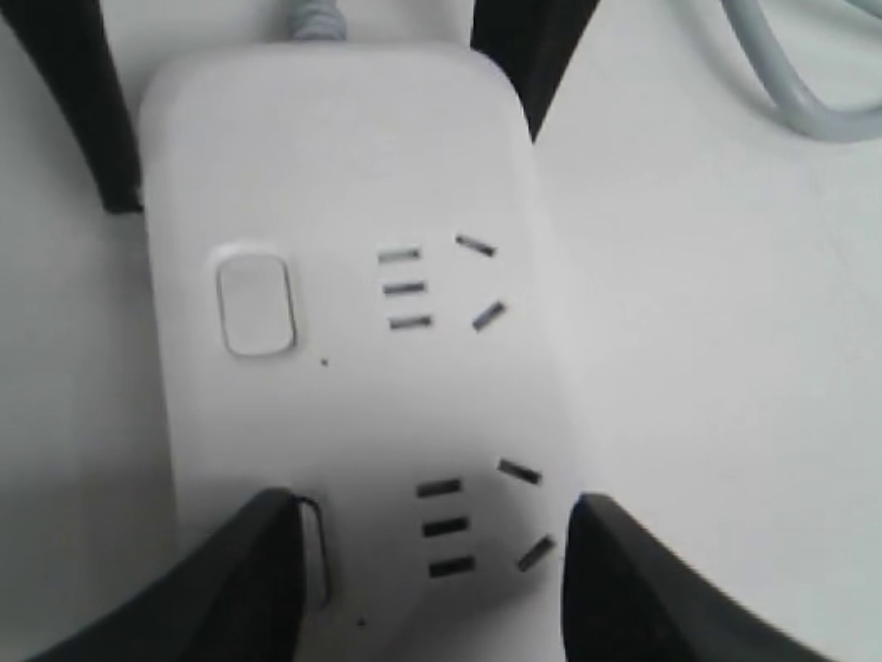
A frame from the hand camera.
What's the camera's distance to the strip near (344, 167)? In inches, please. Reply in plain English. Roughly 5.5 inches from the viewpoint.
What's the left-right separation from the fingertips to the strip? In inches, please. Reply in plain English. 0.6 inches to the left to line up with the strip.
